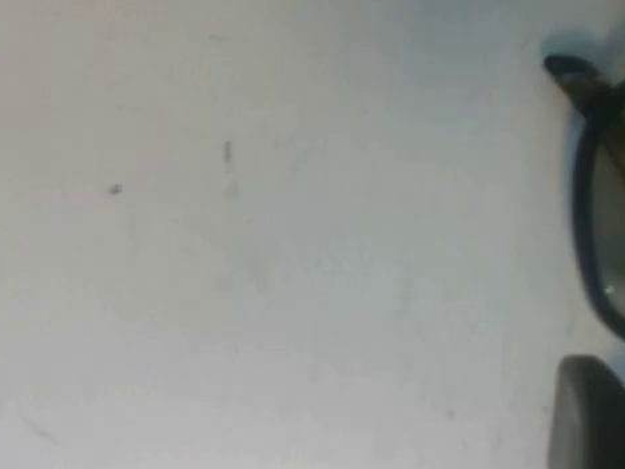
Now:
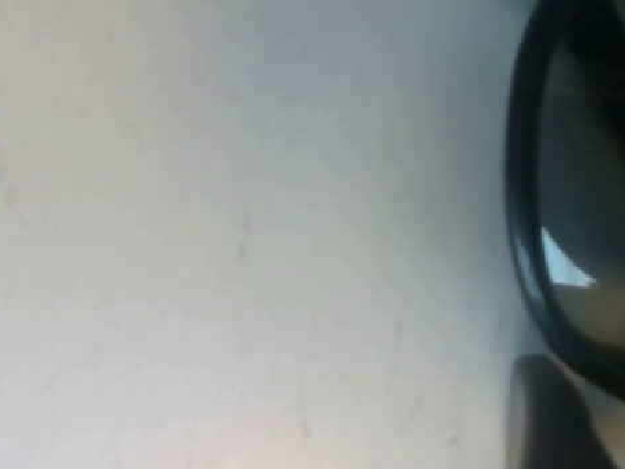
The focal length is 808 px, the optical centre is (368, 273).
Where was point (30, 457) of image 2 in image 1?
[268, 458]
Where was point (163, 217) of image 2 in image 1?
[345, 281]
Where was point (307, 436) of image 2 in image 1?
[449, 420]
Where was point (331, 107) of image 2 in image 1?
[446, 196]
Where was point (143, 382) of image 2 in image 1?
[338, 396]
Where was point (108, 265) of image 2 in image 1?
[312, 318]
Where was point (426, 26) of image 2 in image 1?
[501, 137]
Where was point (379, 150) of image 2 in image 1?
[479, 219]
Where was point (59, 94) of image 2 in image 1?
[279, 211]
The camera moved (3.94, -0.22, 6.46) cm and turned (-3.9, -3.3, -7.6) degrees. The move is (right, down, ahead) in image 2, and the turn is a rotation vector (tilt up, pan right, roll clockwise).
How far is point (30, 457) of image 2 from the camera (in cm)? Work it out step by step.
Match in image 1: (268, 458)
Lens distortion: small
Corrected for the turn = (268, 458) rotated by (3.9, 3.3, 7.6) degrees = (296, 389)
Parallax in x = 296 - 30 = 266 px
Pixels from centre = 296 - 368 = -72 px
Depth = (focal length * move right - pixels from centre * move ahead) / parallax = (808 * 3.94 - (-72) * 6.46) / 266 = (3183.52 - (-465.12)) / 266 = 3648.64 / 266 = 13.7 cm
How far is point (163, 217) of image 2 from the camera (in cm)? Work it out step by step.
Match in image 1: (345, 281)
Lens distortion: small
Corrected for the turn = (345, 281) rotated by (3.9, 3.3, 7.6) degrees = (394, 226)
Parallax in x = 394 - 163 = 231 px
Pixels from centre = 394 - 368 = 26 px
Depth = (focal length * move right - pixels from centre * move ahead) / parallax = (808 * 3.94 - 26 * 6.46) / 231 = (3183.52 - 167.96) / 231 = 3015.56 / 231 = 13.1 cm
